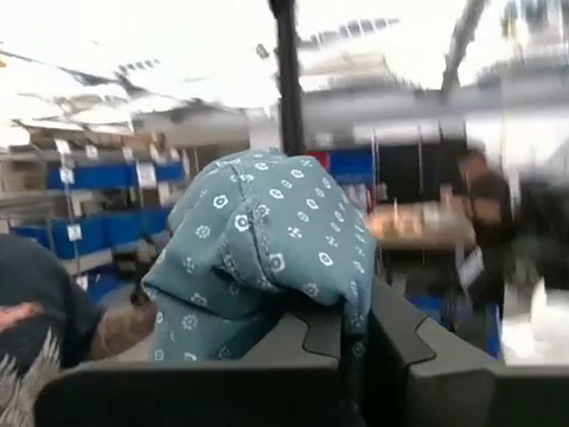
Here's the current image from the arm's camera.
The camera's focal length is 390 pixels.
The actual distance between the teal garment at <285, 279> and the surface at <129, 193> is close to 4.25 m.
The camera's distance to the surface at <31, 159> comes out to 3.40 m.
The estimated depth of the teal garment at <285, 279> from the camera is 0.08 m.
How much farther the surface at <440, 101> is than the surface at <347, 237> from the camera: 4.12 m.
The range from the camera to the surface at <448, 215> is 2.57 m.
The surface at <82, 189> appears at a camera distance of 3.51 m.
